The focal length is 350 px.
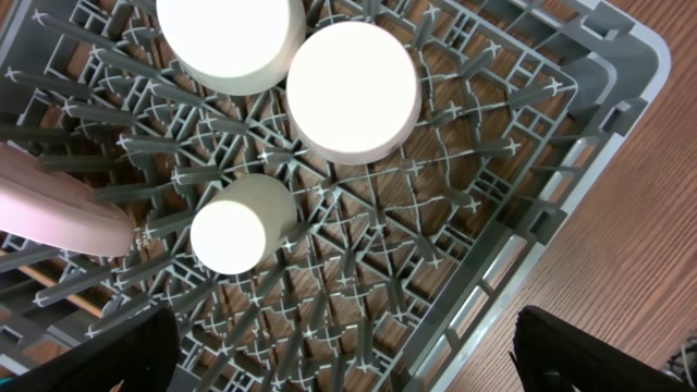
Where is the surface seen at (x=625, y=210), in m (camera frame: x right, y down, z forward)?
(0.282, 0.016, 0.352)

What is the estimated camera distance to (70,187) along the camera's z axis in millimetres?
275

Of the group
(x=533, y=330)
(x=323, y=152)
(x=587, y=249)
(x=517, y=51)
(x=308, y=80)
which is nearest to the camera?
(x=533, y=330)

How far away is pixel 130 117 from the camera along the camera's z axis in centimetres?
35.1

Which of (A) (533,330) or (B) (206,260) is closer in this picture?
(A) (533,330)

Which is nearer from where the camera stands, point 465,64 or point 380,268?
point 465,64

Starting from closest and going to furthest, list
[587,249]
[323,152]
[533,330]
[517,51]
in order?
[533,330] → [323,152] → [517,51] → [587,249]

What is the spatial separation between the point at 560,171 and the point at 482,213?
8.5 centimetres

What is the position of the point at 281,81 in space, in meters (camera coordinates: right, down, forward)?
(-0.063, -0.111, 0.346)

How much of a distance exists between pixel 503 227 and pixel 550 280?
0.105 metres

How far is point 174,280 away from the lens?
1.224ft

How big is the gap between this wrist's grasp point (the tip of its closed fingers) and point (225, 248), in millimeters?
186

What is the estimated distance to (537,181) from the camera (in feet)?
1.075

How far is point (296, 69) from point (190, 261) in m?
0.236

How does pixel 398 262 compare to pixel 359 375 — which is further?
pixel 359 375

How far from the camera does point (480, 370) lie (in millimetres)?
380

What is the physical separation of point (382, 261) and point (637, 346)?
0.282 metres

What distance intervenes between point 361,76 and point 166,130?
222 mm

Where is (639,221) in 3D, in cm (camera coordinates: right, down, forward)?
(29.7, 2.7, 35.2)

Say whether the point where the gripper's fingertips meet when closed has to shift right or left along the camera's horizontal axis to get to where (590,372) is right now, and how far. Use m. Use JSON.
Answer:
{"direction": "right", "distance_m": 0.047}

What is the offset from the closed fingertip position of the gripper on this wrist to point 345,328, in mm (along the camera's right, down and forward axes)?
(0, 104, 272)

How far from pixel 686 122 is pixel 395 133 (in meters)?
0.303

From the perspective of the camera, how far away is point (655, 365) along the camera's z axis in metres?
0.366

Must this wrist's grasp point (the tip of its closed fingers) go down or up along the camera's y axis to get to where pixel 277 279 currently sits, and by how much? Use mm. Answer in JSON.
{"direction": "down", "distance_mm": 47}

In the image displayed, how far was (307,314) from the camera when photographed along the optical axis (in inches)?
14.78

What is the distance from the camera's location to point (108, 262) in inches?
15.01

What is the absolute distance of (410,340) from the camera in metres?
0.360
